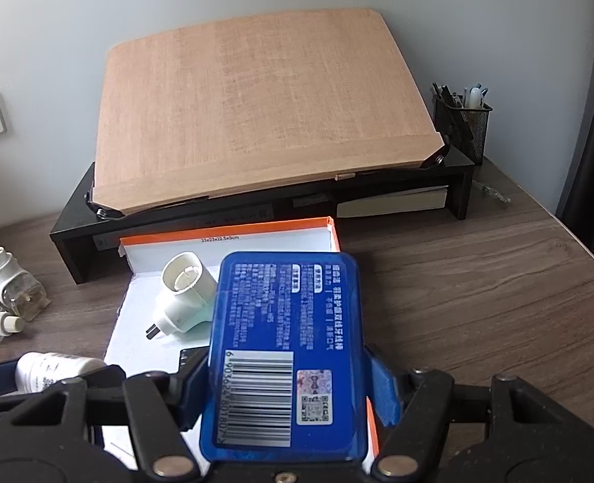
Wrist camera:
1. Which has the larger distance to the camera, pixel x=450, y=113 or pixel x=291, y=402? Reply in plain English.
Between pixel x=450, y=113 and pixel x=291, y=402, the object deeper in the scene is pixel x=450, y=113.
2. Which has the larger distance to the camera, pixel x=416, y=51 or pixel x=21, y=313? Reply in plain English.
Between pixel x=416, y=51 and pixel x=21, y=313, the object deeper in the scene is pixel x=416, y=51.
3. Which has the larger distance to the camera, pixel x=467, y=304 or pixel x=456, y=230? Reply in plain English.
Between pixel x=467, y=304 and pixel x=456, y=230, the object deeper in the scene is pixel x=456, y=230.
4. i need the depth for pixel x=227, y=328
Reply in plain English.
The z-distance from the camera to pixel x=227, y=328 is 129 mm.
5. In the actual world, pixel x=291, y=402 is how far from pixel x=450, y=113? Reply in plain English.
Taking depth into account, pixel x=291, y=402 and pixel x=450, y=113 are 546 mm apart.
